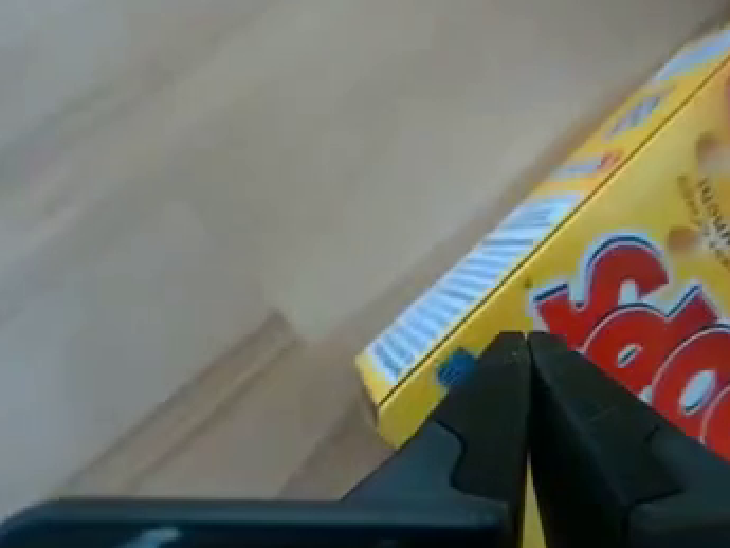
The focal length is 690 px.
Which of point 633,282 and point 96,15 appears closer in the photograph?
point 633,282

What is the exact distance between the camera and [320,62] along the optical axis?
16.0 cm

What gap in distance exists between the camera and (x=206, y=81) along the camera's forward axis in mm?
158

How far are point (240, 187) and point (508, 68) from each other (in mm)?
71

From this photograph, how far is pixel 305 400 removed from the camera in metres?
0.16

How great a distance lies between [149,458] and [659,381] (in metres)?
0.11

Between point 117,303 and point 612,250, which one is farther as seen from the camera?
point 117,303

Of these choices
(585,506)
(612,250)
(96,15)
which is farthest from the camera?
(96,15)

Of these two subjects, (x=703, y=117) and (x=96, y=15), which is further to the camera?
(x=96, y=15)

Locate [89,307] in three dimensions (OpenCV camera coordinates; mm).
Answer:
(-58, 7, 157)

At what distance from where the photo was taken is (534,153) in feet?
0.55

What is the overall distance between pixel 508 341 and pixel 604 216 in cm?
3.8

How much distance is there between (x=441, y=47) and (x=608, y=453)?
122mm

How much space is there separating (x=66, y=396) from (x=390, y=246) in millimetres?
76

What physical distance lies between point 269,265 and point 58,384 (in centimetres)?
5.0

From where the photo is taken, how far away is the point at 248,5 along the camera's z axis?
0.16 meters

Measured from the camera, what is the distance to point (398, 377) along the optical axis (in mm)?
121

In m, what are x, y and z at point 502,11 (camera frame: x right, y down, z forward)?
(0.034, -0.065, 0.165)

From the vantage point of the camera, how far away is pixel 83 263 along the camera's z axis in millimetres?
156

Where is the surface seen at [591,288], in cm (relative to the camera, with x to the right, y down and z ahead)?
(4.1, 0.3, 12.1)

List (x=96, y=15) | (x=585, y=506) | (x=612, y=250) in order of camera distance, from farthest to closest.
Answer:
(x=96, y=15) > (x=612, y=250) > (x=585, y=506)

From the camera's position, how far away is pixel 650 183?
0.12 metres

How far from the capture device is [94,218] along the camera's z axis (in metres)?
0.16
